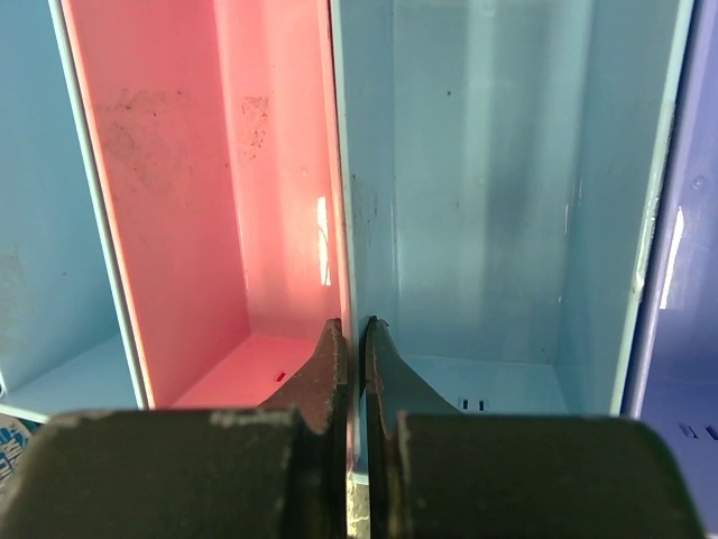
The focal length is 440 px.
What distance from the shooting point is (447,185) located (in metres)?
0.180

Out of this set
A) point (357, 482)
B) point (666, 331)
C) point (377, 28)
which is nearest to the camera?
point (357, 482)

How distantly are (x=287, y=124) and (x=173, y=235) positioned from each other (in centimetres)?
6.5

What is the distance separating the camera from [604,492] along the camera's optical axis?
0.030 metres

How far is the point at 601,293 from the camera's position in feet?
0.453

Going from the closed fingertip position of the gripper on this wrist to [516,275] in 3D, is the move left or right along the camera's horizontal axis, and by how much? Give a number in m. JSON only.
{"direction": "right", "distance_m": 0.066}

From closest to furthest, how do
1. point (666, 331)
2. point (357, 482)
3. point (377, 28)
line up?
point (357, 482)
point (377, 28)
point (666, 331)

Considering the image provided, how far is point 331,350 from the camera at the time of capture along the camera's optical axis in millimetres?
114

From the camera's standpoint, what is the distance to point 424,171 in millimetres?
180

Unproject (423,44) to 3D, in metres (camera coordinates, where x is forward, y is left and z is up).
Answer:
(0.167, -0.023, 0.088)

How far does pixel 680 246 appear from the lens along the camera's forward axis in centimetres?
16.2

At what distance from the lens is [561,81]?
15.9 cm

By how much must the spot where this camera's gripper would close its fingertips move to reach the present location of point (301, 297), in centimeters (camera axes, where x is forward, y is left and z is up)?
(5.5, 2.7, 0.9)

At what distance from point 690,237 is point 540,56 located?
0.086 m

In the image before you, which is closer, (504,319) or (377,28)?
(377,28)

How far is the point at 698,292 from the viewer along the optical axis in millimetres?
165

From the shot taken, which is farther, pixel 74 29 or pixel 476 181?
pixel 476 181

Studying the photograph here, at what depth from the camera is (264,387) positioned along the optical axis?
7.03 inches

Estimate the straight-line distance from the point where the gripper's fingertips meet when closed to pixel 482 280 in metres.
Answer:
0.067

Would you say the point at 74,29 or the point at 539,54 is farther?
the point at 539,54

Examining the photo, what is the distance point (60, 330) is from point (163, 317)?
0.078 meters

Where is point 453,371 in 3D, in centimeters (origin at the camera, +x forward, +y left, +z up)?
(19.3, -4.0, -4.2)

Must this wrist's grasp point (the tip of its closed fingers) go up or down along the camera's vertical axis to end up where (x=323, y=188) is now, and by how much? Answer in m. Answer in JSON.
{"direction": "up", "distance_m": 0.056}

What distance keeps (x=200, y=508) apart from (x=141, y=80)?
0.154m

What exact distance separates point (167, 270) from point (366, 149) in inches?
3.34

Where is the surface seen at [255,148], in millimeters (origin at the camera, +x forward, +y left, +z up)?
(190, 47, 54)
